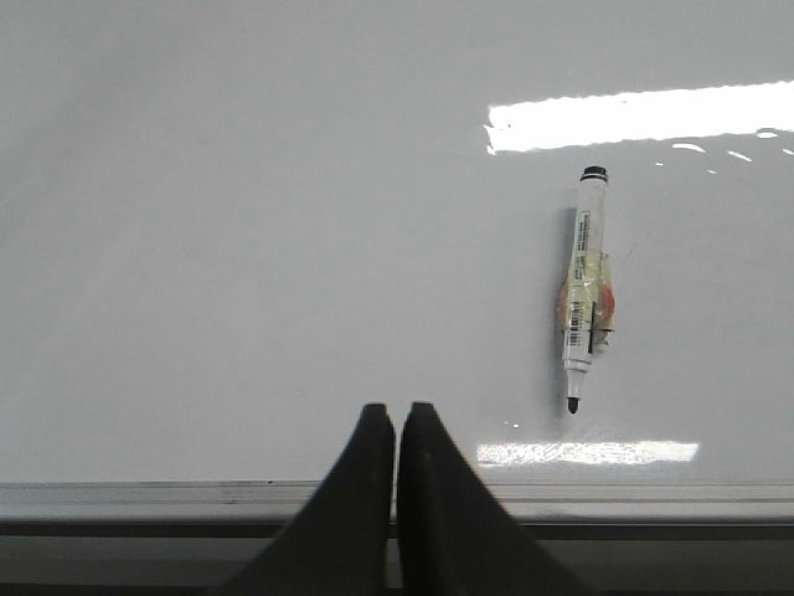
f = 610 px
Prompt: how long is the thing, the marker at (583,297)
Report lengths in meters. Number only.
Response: 0.135

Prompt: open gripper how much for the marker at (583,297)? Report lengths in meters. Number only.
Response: 0.017

